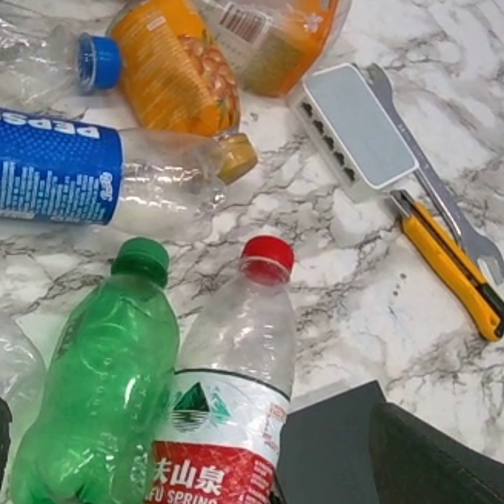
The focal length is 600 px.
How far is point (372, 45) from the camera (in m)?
0.547
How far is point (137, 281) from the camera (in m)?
0.315
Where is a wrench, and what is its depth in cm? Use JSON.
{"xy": [481, 251], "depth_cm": 51.4}
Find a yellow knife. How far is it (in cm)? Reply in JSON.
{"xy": [434, 243], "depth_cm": 47.3}
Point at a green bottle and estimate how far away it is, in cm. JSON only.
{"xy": [82, 463], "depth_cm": 24.7}
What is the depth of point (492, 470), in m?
0.098
